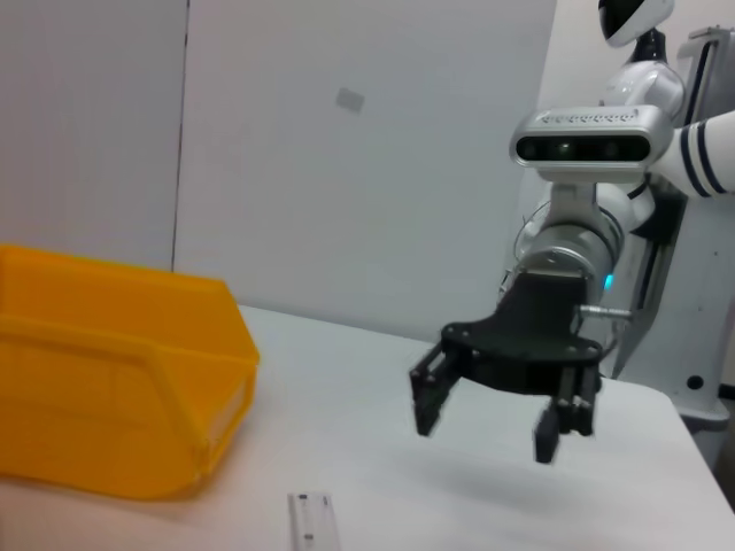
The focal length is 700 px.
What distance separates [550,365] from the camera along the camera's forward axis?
0.408m

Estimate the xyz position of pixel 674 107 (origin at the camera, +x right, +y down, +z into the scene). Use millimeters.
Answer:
(799, -435, 1795)

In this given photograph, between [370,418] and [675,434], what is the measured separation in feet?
0.987

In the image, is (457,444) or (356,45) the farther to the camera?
(356,45)

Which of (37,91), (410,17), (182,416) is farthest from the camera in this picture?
(410,17)

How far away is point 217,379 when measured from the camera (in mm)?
554

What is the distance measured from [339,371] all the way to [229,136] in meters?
0.312

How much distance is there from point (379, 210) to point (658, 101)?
1253mm

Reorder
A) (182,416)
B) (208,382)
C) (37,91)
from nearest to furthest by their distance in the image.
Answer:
(182,416), (208,382), (37,91)

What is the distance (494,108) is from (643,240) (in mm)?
1378

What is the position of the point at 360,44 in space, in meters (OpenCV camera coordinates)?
(0.000, -0.257, 0.771)

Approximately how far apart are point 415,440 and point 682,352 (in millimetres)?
1639

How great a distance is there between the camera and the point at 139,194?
2.575 ft

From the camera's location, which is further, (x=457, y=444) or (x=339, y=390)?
(x=339, y=390)

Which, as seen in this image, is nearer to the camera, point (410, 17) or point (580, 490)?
point (580, 490)

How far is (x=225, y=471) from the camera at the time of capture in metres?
0.514

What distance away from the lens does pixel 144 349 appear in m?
0.418

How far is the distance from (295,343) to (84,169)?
0.281 m

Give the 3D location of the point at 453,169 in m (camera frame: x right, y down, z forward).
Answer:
(0.105, -0.124, 0.793)

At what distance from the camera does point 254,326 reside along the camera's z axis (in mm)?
808

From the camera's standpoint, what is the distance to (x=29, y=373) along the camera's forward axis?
438 mm

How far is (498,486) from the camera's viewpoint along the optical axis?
0.546 meters

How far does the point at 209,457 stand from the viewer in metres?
0.458
